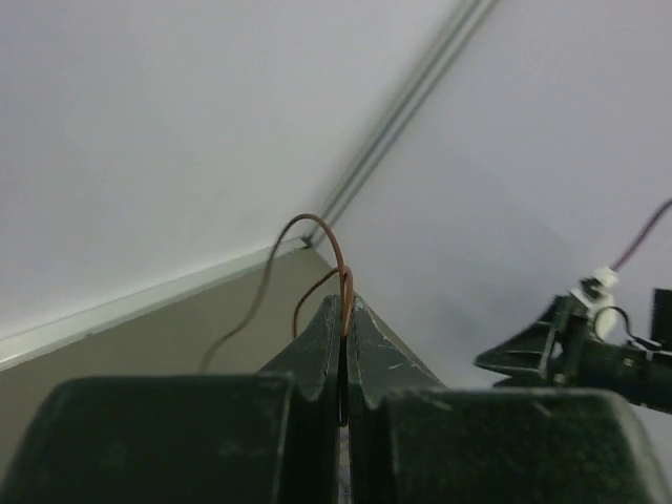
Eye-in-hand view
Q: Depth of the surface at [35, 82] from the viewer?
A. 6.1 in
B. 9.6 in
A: B
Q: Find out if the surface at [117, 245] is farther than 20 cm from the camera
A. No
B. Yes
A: B
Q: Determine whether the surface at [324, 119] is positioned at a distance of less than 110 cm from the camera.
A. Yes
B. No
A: A
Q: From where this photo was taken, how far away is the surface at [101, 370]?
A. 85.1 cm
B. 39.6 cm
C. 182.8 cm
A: B
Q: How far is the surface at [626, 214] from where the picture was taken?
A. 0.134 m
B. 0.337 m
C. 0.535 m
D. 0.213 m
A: C
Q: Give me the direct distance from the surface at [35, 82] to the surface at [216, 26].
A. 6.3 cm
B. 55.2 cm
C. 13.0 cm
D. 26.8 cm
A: C
